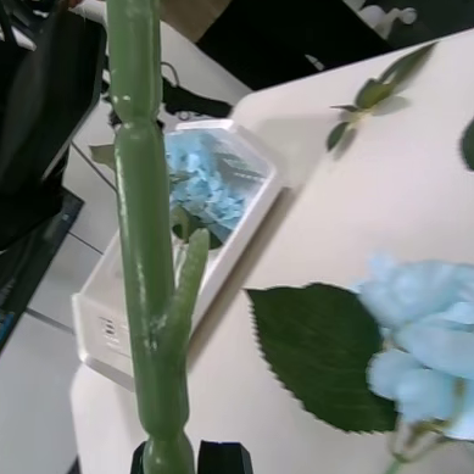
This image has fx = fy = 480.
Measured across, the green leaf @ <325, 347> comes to 6.0 cm.
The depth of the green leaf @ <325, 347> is 26.8 cm.
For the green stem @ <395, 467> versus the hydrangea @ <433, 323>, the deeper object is the green stem.
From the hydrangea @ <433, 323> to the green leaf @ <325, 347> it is 6.1 cm.
